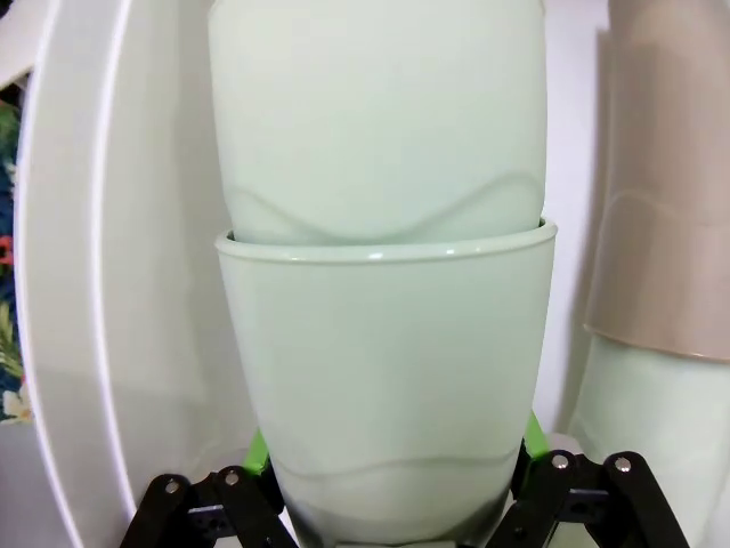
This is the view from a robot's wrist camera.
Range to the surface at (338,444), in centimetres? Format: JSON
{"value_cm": 7.9}
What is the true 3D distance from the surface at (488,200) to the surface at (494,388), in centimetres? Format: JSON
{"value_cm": 3.7}
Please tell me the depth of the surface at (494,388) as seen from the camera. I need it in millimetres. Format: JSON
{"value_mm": 78}
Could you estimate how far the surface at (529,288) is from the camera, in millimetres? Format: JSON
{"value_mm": 73}
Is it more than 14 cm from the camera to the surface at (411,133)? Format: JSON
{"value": false}
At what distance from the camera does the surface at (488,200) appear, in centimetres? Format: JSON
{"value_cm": 6.8}
